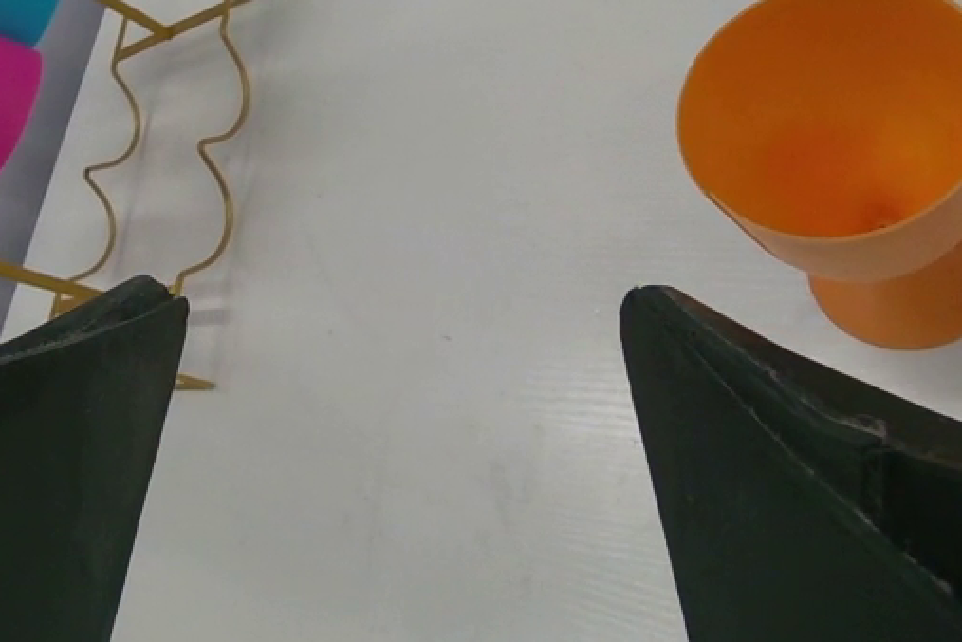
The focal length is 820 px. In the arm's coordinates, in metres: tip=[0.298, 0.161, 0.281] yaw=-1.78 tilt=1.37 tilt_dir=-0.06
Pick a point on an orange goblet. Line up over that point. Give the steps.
Orange goblet: at (841, 90)
Going straight down, the gripper lands at: (780, 474)
Gap right in the image ≈ 0.068 m
Gap up in the image ≈ 0.107 m
Image right, in the arm's axes = (cos(yaw), sin(yaw)) = (cos(-1.78), sin(-1.78)) = (-0.208, -0.978)
Image up, in the arm's axes = (-sin(yaw), cos(yaw)) = (0.978, -0.208)
Move = gap right × image right + gap up × image up = 0.068 × (-0.208, -0.978) + 0.107 × (0.978, -0.208) = (0.091, -0.089) m
New position = tip + move = (0.298, 0.161) + (0.091, -0.089) = (0.389, 0.072) m
Length of the move = √(0.091² + (-0.089)²) = 0.127 m
Lined up before the move (within 0.02 m)? 0.127 ≥ 0.02, so no
